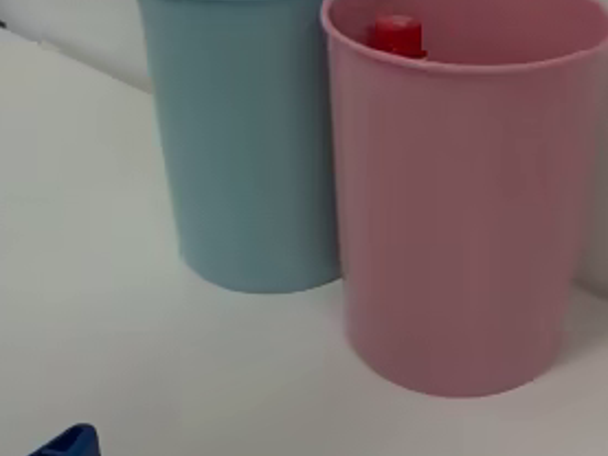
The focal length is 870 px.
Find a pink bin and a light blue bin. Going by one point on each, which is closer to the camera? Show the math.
Pink bin: pixel (462, 207), depth ~ 46.0 cm
Light blue bin: pixel (235, 51), depth ~ 51.8 cm
Comparison: 46.0 < 51.8
Closer to the camera: pink bin
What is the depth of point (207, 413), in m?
0.518
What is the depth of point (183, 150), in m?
0.574
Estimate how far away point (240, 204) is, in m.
0.577
